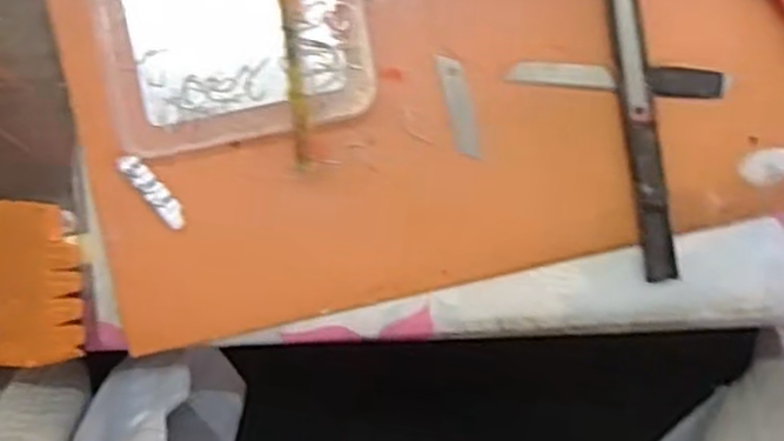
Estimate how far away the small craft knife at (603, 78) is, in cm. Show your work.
Opposite edges: (506, 75), (726, 84)
Actual span parallel to the image plane ≈ 8.3 cm
Apparent span = √((726 − 506)² + (84 − 75)²) = 220 px
Focal length ≈ 830 px
Distance = focal length × actual span ÷ apparent span = 830 × 8.3 ÷ 220 = 31.3 cm
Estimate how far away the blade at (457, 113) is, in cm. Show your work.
Opposite edges: (446, 56), (472, 157)
Actual span parallel to the image plane ≈ 4.1 cm
Apparent span = √((472 − 446)² + (157 − 56)²) = 104 px
Distance = focal length × actual span ÷ apparent span = 830 × 4.1 ÷ 104 = 32.7 cm
